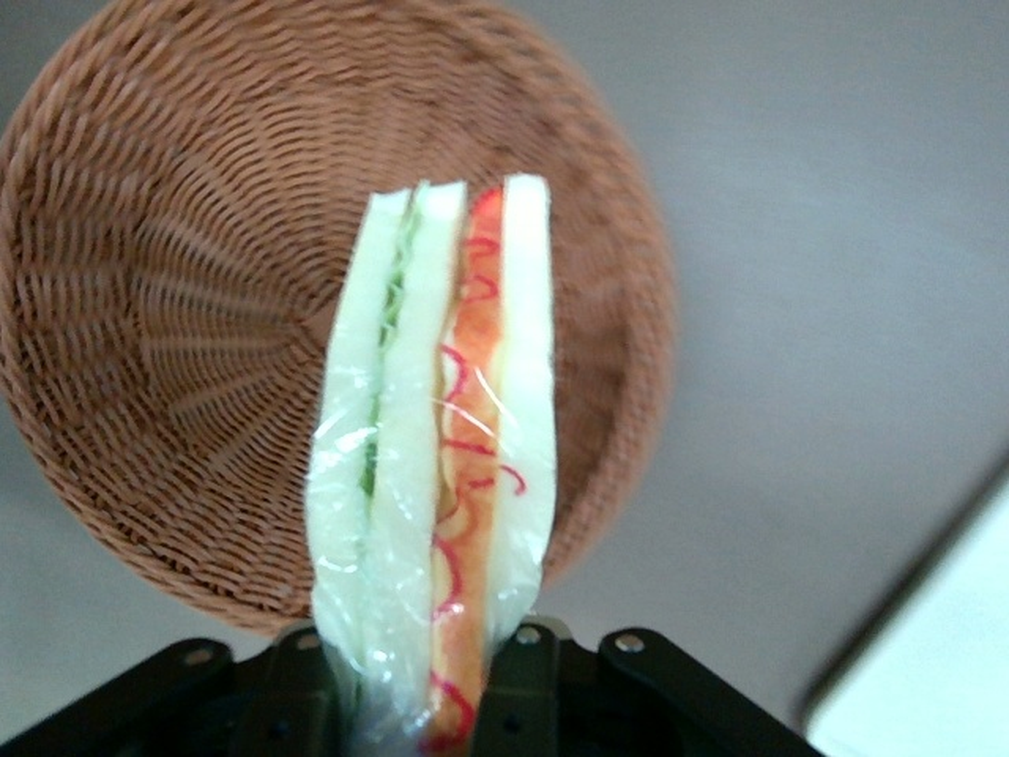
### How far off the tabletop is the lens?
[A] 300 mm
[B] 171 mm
A

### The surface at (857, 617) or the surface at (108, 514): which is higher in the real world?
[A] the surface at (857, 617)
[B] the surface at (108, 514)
B

